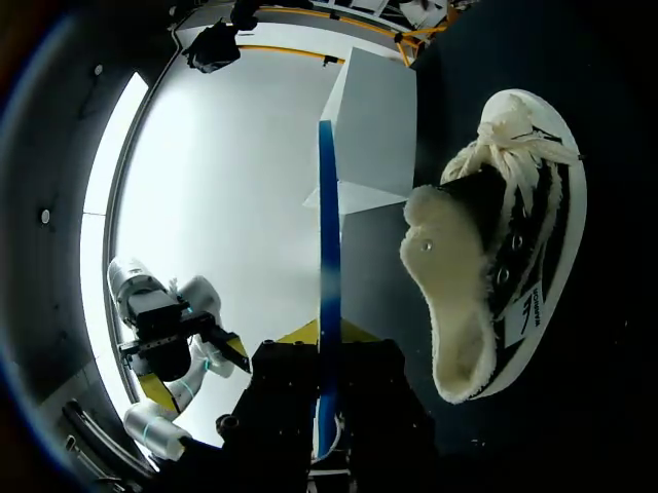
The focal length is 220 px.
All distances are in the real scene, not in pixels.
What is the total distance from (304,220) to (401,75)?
1.22 metres

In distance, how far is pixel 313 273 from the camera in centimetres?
153.1

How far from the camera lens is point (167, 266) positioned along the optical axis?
4.304 feet

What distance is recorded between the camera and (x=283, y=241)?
1.47m

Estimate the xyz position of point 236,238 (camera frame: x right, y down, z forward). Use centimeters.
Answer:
(-63.4, -3.1, 140.5)

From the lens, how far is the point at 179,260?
4.358 ft

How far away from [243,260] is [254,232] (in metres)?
0.21

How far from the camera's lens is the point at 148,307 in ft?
0.59

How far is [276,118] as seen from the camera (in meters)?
1.34

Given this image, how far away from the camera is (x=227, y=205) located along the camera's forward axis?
1373 mm

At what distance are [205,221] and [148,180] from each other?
68.6 centimetres

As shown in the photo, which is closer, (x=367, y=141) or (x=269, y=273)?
(x=367, y=141)

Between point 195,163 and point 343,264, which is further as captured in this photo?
point 195,163

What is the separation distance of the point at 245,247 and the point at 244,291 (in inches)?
12.54

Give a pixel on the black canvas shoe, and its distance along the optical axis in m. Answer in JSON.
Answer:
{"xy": [504, 257], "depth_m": 0.076}

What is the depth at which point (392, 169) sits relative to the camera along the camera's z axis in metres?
0.31

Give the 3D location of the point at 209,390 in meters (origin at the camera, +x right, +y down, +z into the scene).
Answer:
(-0.950, 1.174, 1.231)

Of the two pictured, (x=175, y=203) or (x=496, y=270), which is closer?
(x=496, y=270)
